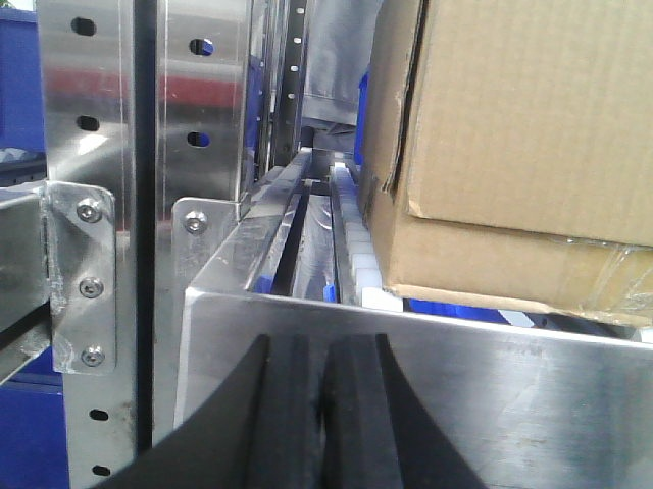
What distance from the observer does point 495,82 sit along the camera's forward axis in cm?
21.6

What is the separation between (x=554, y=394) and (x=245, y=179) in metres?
0.195

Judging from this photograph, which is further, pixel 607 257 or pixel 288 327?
pixel 607 257

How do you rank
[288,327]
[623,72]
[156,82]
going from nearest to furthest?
[288,327] < [623,72] < [156,82]

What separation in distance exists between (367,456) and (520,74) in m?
0.195

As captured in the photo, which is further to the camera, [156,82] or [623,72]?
[156,82]

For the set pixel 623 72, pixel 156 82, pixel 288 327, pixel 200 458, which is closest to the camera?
pixel 200 458

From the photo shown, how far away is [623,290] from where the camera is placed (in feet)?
0.831

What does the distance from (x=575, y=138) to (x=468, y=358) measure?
0.368 ft

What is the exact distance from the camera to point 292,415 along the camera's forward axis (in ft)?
0.253

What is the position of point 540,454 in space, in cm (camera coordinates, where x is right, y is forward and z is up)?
(8.5, 19.2, -8.8)

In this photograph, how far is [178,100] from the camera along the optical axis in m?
0.271

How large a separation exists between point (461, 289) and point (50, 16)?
247 millimetres

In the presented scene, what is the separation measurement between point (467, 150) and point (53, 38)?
21.2cm

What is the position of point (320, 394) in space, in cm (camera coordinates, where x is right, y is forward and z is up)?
(0.1, 9.0, -3.1)

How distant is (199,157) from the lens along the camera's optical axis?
0.282 metres

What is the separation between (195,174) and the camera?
286 mm

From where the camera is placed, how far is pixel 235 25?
0.257 meters

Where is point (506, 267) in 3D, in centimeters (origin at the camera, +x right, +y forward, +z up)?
(9.1, 24.0, -2.1)

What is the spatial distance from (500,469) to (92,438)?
0.861ft

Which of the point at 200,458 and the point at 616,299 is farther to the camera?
the point at 616,299

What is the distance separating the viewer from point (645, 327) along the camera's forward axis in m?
0.256

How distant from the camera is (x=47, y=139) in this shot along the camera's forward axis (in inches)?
10.93
